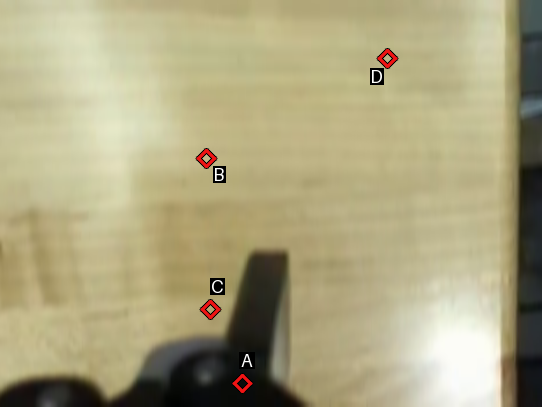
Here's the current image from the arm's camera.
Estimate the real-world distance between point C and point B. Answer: Roughly 0.043m.
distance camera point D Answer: Roughly 0.233m.
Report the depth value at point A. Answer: Roughly 0.113m.
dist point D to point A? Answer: Roughly 0.141m.
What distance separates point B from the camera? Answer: Roughly 0.236m.
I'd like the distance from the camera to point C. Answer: Roughly 0.244m.
